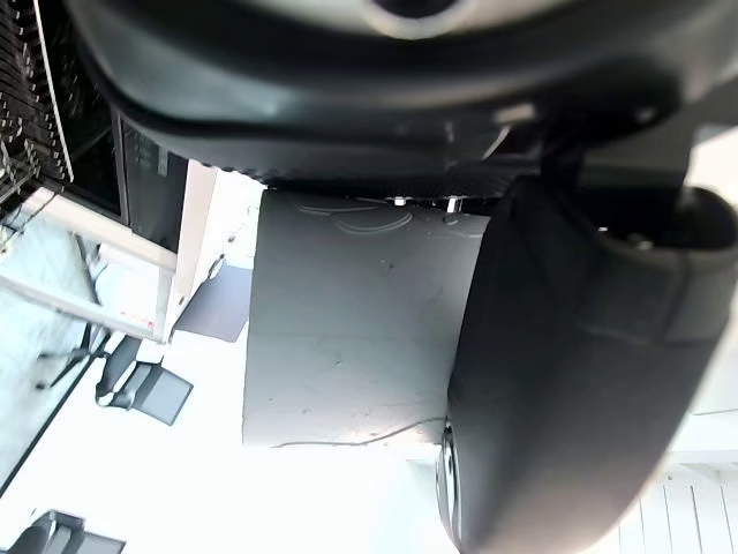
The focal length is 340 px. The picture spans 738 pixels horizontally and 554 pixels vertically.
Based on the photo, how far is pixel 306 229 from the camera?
7.8 cm

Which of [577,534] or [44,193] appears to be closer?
[577,534]

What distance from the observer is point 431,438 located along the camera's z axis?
0.270 ft

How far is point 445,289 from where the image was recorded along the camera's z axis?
78mm

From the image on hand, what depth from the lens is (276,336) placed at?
0.246 ft

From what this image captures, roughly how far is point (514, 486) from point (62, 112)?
75.9cm

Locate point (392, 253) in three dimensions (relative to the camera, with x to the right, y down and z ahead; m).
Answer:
(0.001, -0.009, 0.079)

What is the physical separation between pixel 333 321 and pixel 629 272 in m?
0.05

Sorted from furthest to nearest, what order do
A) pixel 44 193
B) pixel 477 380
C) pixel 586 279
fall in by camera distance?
pixel 44 193 > pixel 477 380 > pixel 586 279

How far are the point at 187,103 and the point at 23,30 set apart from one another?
64.3 centimetres

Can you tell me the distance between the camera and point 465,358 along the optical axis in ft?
0.23

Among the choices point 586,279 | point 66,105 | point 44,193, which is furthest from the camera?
point 44,193

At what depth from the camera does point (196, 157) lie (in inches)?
2.58

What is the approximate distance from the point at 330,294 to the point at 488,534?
5.7cm

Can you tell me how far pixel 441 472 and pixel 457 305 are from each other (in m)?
0.04

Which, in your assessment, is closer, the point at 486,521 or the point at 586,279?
the point at 586,279

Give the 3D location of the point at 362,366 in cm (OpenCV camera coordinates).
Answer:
(-0.5, 1.6, 7.8)

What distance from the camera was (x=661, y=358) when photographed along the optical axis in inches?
1.71

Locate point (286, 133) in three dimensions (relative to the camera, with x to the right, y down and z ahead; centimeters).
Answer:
(-1.5, -2.4, 5.2)

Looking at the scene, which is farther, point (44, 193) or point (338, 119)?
point (44, 193)

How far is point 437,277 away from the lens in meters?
0.08

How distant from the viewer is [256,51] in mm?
42

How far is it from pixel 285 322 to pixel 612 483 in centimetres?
6.6
